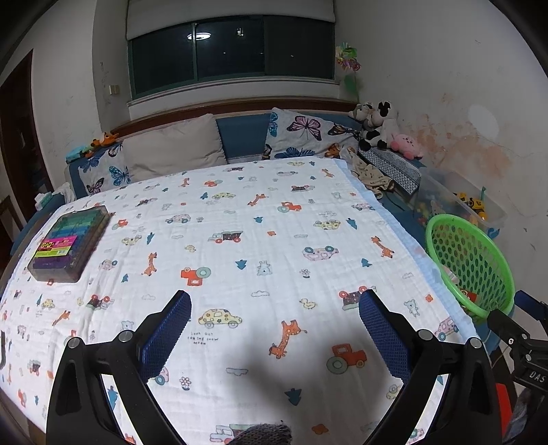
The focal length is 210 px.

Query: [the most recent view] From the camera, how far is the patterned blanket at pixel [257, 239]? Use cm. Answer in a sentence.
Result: The patterned blanket at pixel [257, 239] sits 33.5 cm from the camera.
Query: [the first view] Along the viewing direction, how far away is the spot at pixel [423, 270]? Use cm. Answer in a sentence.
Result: The spot at pixel [423, 270] appears at a camera distance of 26.7 cm.
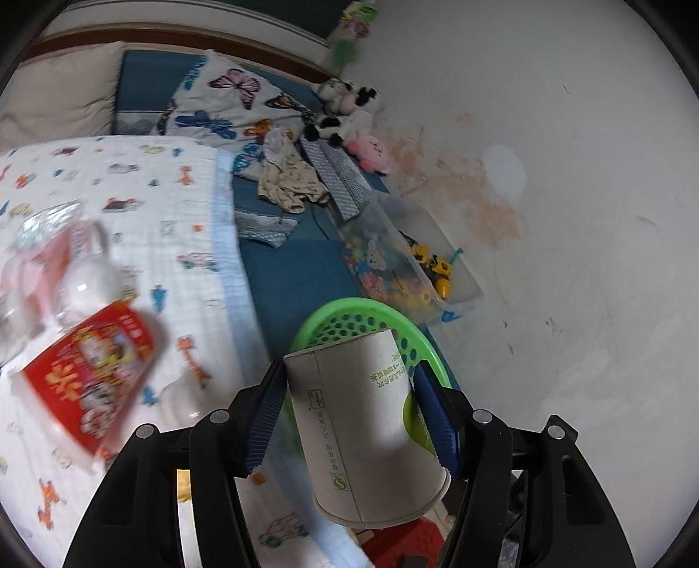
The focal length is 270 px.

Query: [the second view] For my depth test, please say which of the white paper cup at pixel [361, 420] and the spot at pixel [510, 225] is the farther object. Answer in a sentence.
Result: From the camera's viewpoint, the farther of the white paper cup at pixel [361, 420] and the spot at pixel [510, 225] is the spot at pixel [510, 225].
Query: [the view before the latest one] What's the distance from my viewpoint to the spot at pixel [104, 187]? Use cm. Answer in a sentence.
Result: In camera coordinates, the spot at pixel [104, 187] has a depth of 99.1 cm.
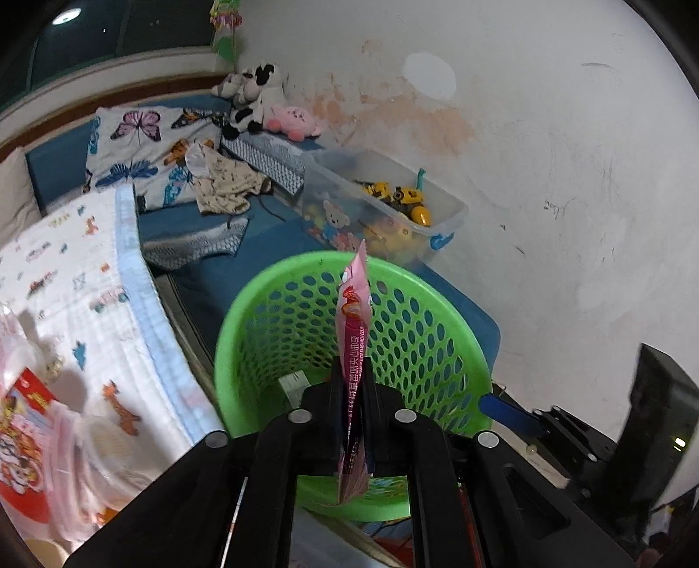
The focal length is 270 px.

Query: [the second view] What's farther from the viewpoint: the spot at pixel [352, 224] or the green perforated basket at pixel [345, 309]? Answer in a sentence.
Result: Seen from the camera, of the spot at pixel [352, 224] and the green perforated basket at pixel [345, 309] the further one is the spot at pixel [352, 224].
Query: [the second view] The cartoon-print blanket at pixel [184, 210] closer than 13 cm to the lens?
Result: nope
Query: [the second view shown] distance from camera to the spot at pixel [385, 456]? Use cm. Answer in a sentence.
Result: The scene depth at the spot at pixel [385, 456] is 8.9 cm.
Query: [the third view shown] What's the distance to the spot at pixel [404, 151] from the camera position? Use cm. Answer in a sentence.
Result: The scene depth at the spot at pixel [404, 151] is 78.0 cm.
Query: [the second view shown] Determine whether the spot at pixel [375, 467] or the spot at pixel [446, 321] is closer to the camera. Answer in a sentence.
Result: When the spot at pixel [375, 467] and the spot at pixel [446, 321] are compared by distance to the camera, the closer is the spot at pixel [375, 467].
